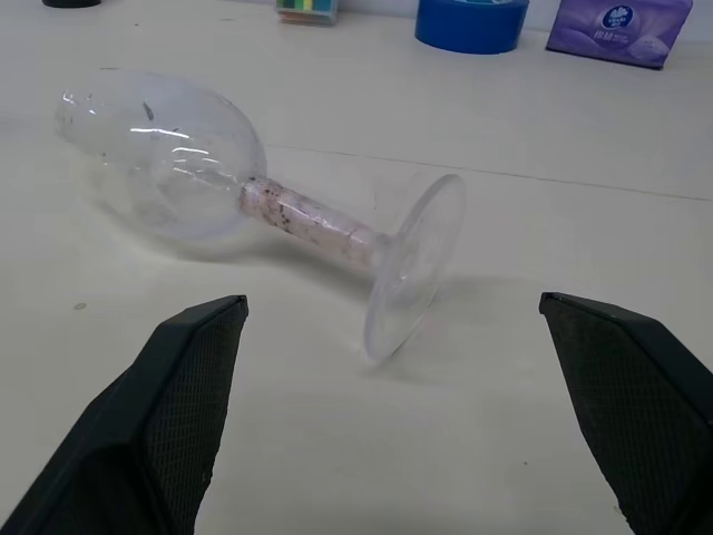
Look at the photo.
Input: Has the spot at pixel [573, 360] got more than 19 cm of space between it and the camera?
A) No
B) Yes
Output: A) No
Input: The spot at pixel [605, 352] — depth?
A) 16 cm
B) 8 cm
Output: B) 8 cm
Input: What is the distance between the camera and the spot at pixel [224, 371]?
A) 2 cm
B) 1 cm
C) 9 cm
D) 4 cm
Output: C) 9 cm
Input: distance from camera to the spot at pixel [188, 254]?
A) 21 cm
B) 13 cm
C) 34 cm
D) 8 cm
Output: A) 21 cm
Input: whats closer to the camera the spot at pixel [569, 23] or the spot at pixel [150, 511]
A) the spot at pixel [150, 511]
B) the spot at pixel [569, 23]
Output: A) the spot at pixel [150, 511]
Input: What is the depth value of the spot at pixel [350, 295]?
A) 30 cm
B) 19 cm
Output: B) 19 cm
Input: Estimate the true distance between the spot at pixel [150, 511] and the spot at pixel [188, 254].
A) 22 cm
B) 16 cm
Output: B) 16 cm
